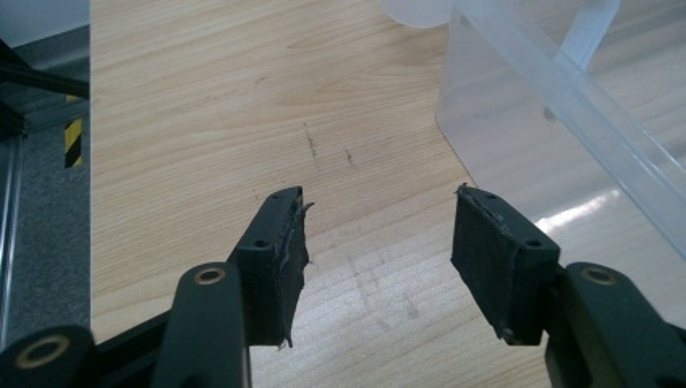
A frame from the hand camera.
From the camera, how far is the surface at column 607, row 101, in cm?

10.4

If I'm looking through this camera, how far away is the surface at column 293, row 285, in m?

0.087

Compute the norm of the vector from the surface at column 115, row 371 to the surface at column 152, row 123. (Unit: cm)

23.6

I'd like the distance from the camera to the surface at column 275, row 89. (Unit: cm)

26.1

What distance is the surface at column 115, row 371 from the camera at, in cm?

6.0

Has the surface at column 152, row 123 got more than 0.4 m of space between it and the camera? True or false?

False.

